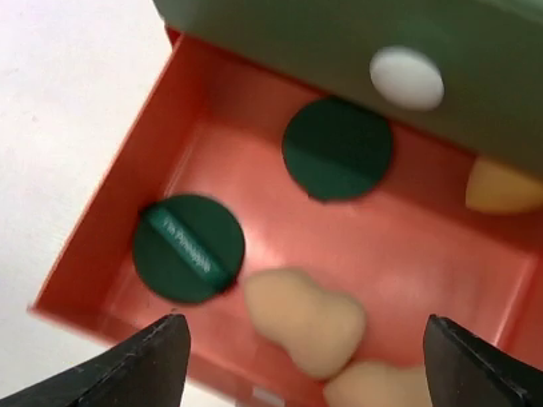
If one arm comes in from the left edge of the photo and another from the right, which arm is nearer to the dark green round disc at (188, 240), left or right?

left

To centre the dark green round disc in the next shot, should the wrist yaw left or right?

left

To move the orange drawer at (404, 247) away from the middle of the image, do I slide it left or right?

right

